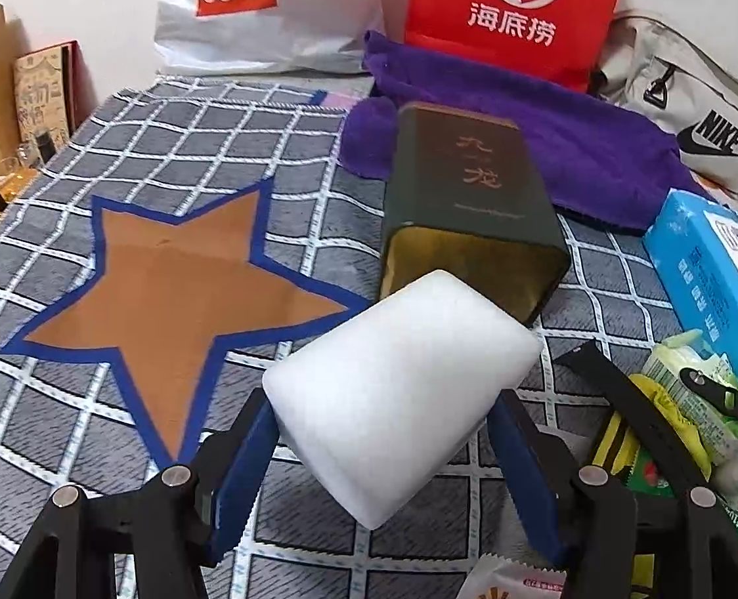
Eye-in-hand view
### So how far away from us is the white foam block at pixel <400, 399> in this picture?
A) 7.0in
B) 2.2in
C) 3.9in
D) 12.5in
C) 3.9in

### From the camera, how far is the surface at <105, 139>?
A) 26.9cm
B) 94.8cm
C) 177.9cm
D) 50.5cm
A) 26.9cm

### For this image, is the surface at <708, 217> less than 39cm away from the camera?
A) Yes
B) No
A) Yes

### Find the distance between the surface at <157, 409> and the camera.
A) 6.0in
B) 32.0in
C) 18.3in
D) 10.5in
A) 6.0in

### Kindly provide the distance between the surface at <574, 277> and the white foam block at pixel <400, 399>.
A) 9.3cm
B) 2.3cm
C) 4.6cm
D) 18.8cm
D) 18.8cm

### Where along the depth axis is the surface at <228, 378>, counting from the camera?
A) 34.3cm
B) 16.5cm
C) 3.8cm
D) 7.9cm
B) 16.5cm

